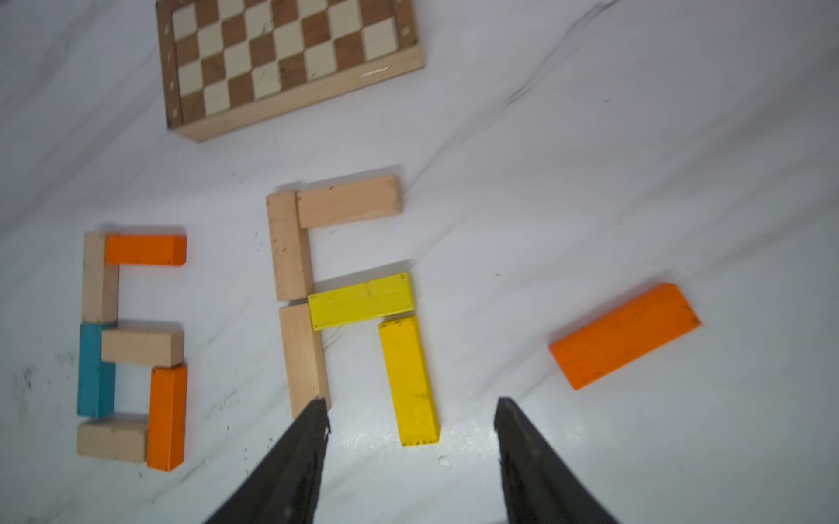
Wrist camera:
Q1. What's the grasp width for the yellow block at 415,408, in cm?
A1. 3.1 centimetres, roughly.

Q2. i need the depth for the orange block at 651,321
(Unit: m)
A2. About 0.195 metres from the camera.

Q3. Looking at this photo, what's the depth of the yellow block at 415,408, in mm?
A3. I'd say 230 millimetres.

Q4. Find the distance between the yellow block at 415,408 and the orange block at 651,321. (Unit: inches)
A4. Best guess: 6.9 inches.

